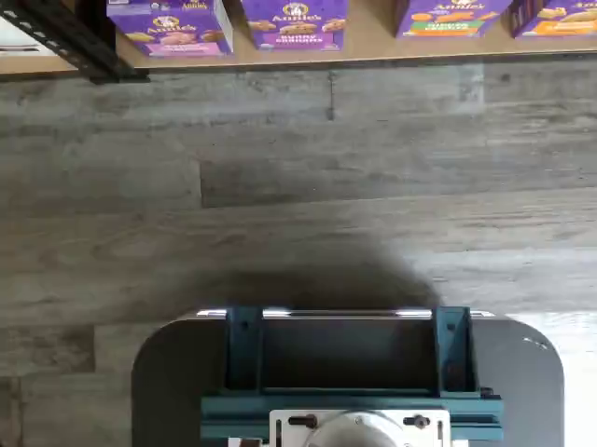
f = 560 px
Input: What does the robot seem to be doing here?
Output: Possibly approaching a shelf of boxed snacks
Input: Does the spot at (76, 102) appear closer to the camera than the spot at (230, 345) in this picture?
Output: No.
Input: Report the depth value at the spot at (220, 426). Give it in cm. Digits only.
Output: 58.3
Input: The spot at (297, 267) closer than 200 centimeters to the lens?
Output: Yes.
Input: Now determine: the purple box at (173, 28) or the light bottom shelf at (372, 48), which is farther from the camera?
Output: light bottom shelf
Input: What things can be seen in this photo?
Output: Several Annie's boxes on a tan shelf, a black metal shelf post, a grey plank floor, and a dark teal and black gripper with a metal plate.
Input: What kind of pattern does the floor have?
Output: Grey wood-grain planks
